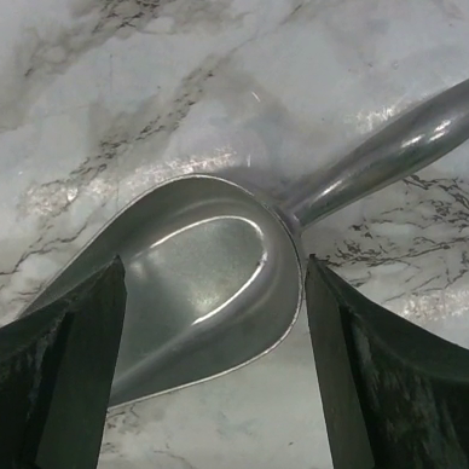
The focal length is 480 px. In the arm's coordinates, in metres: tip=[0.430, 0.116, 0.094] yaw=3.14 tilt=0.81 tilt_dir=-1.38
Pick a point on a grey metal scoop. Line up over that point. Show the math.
Grey metal scoop: pixel (210, 253)
Spot straight below the gripper: (252, 241)
Gap right in the picture ≈ -0.020 m
Gap up in the picture ≈ -0.006 m
Picture right, in the arm's axes = (cos(yaw), sin(yaw)) = (cos(3.14), sin(3.14)) = (-1.000, 0.002)
Picture up, in the arm's axes = (-sin(yaw), cos(yaw)) = (-0.002, -1.000)
Move = gap right × picture right + gap up × picture up = -0.020 × (-1.000, 0.002) + (-0.006) × (-0.002, -1.000) = (0.020, 0.006) m
Goal = tip + move = (0.430, 0.116) + (0.020, 0.006) = (0.450, 0.122) m
Length of the move = √(0.020² + 0.006²) = 0.021 m
Lined up before the move (within 0.02 m)? 0.021 ≥ 0.02, so no
